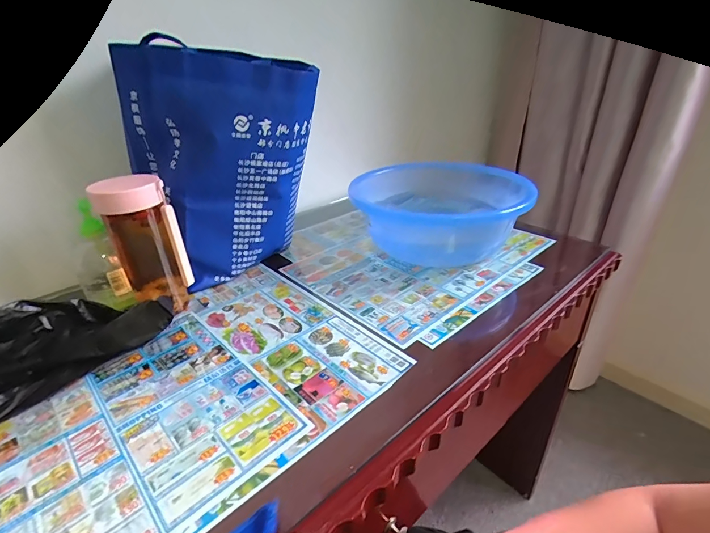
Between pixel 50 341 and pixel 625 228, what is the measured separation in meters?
1.477

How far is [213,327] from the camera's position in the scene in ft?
1.759

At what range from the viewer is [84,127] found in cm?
60.9

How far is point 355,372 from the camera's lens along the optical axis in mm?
449

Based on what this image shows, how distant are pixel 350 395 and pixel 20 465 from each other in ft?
1.054

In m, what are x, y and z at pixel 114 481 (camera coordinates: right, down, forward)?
(-0.217, 0.195, 0.343)

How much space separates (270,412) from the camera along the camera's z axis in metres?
0.402

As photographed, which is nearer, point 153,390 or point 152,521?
point 152,521

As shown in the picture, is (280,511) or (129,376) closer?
(280,511)

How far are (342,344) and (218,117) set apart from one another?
0.341 m

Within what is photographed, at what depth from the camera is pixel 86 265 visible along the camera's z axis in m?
0.553

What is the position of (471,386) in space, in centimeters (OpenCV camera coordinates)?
(13.2, 13.7, 43.1)

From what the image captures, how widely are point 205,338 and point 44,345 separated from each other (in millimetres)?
182

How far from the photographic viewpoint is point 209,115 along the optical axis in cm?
49.9

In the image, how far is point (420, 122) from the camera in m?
1.045

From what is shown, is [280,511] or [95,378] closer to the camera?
[280,511]

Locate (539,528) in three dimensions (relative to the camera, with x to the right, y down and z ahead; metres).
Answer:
(0.140, 0.199, 0.289)

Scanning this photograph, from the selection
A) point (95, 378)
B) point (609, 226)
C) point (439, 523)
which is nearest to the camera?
point (95, 378)

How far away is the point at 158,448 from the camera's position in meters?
0.372

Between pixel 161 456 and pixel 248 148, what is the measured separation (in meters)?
0.393

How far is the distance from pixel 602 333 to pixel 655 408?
273 mm

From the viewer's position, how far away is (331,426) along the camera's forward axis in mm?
386

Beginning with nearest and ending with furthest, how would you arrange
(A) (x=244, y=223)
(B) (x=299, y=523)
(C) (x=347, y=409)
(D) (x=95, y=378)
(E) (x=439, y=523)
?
(B) (x=299, y=523) < (C) (x=347, y=409) < (D) (x=95, y=378) < (A) (x=244, y=223) < (E) (x=439, y=523)
